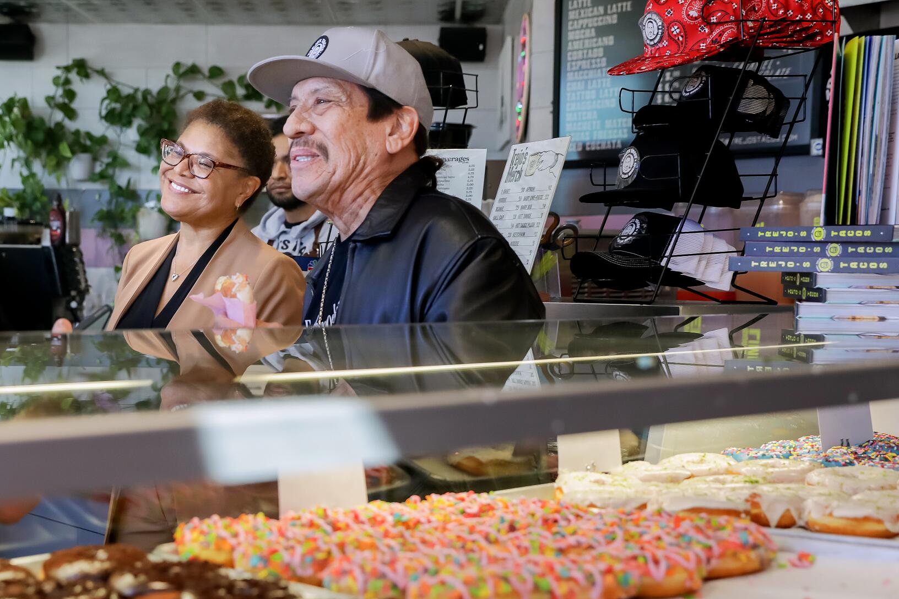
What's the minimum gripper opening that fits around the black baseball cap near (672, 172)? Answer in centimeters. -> 15.3 cm.
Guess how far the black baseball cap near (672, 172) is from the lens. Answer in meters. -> 2.388 m.
